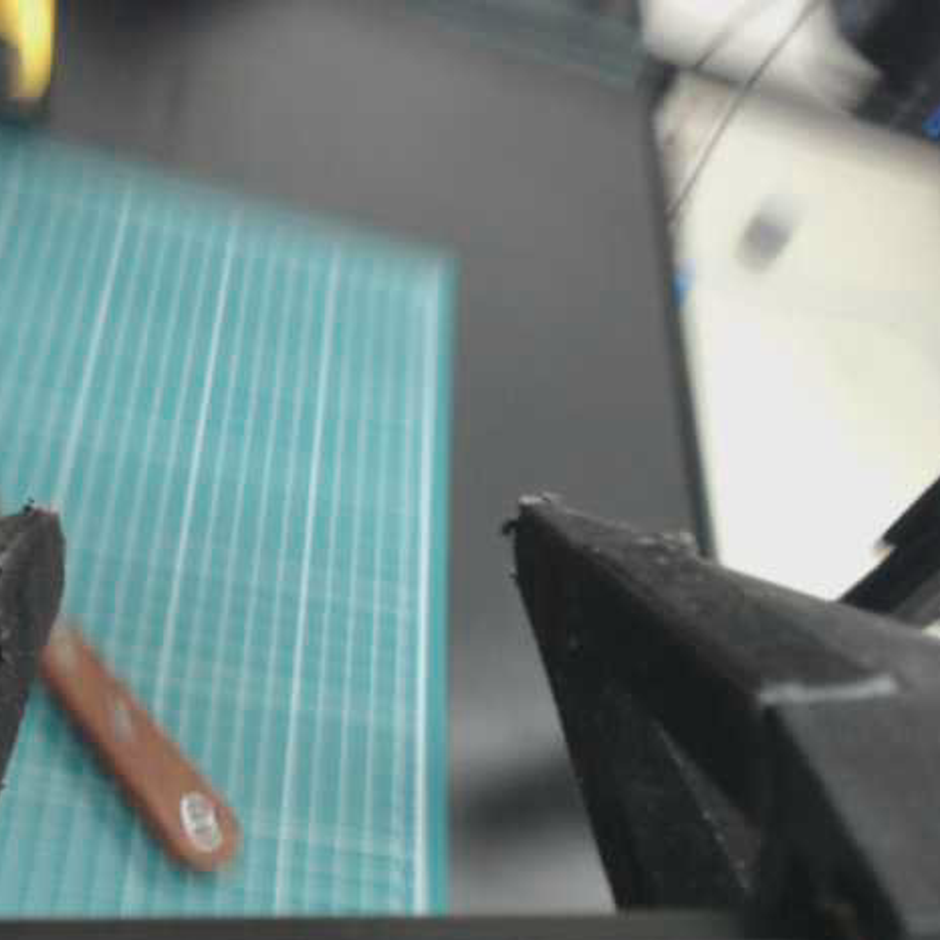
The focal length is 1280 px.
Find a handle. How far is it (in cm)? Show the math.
Pixel: (194, 826)
Endpoints: (109, 769), (160, 728)
Size in the image = sqrt((160 - 109)^2 + (769 - 728)^2) = 65 px
Physical size: about 2.2 cm
Distance from the camera = focal length * physical size / size in the image = 1280 * 2.2 / 65 = 43.3 cm
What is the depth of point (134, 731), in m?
0.448
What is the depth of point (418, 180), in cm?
67.4
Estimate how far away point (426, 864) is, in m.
0.453
